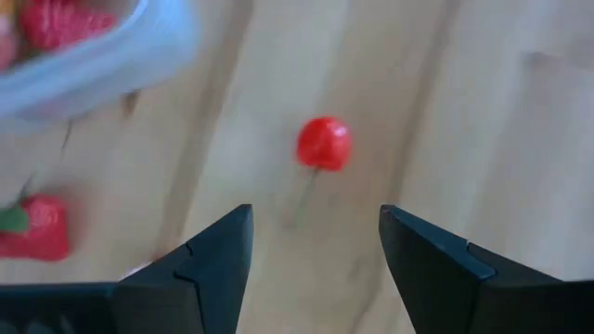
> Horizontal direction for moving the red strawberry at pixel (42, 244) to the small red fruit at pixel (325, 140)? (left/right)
Right.
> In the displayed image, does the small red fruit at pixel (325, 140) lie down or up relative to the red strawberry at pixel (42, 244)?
Up.
